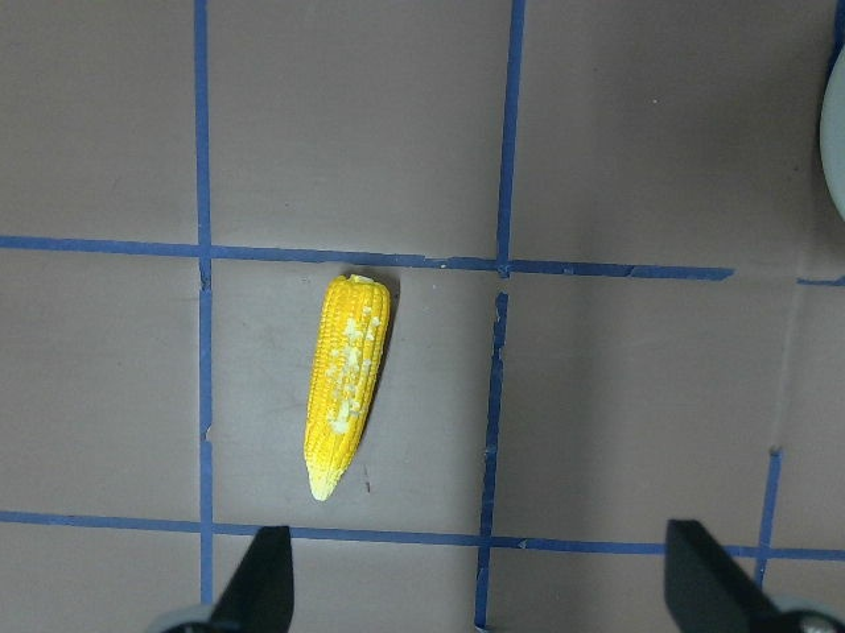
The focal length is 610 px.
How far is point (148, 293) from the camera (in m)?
0.49
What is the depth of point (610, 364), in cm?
50.0
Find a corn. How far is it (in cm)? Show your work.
Location: (357, 303)
Edges: (318, 498), (362, 277)
Span in pixels = sqrt((362 - 318)**2 + (498 - 277)**2) = 225 px
Real span ~ 18.1 cm
Depth = focal length * real span / span in pixels = 610 * 18.1 / 225 = 49.1 cm
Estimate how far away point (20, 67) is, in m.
0.47
